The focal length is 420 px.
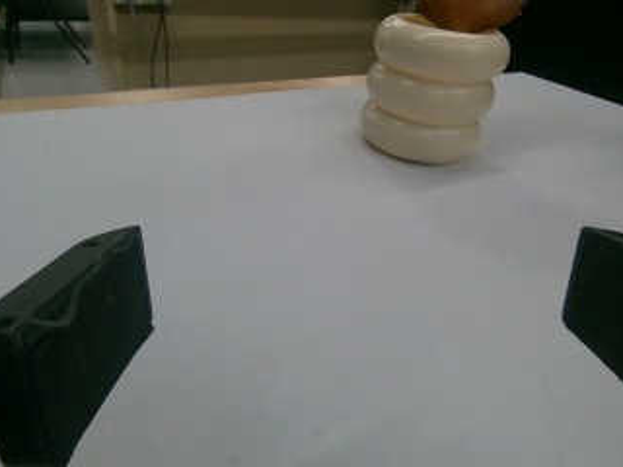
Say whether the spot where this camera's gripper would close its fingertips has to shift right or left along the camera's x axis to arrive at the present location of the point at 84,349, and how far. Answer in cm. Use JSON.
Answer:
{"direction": "left", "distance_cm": 4.7}

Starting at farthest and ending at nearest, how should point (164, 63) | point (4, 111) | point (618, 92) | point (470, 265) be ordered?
point (164, 63), point (618, 92), point (4, 111), point (470, 265)

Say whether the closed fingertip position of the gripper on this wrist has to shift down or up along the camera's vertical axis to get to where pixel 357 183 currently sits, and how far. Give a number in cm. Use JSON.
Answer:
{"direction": "up", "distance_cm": 4.4}

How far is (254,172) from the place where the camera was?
0.309m

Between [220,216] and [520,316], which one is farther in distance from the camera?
[220,216]

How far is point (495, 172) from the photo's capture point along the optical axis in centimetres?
35.3

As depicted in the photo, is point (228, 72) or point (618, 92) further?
point (228, 72)

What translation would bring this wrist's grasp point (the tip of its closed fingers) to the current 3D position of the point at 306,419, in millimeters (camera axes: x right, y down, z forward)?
(-11, 62, 44)

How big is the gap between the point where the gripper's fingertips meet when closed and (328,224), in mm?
151

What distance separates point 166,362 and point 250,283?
58mm

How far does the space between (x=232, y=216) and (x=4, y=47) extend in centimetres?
346.3

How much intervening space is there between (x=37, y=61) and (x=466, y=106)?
3152mm

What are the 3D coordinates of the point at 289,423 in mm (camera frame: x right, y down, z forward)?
(-8, 70, 155)

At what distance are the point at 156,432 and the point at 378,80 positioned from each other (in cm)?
28.6

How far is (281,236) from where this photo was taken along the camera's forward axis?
0.816 ft

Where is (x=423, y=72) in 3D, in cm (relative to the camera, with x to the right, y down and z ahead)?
(8.1, -11.6, 30.4)

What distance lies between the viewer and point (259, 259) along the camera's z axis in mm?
229

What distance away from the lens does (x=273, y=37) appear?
1.545 m

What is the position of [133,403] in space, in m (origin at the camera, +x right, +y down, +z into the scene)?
(-0.065, 0.063, 0.155)

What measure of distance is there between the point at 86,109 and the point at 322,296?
294 mm

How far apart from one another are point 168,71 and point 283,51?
1.400ft

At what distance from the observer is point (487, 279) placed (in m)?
0.236

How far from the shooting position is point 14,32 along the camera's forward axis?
2909 millimetres

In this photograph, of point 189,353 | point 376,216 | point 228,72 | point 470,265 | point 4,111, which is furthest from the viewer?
point 228,72

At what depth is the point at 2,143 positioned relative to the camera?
0.996ft

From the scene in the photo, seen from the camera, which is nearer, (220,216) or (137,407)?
(137,407)

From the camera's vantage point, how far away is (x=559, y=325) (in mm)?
211
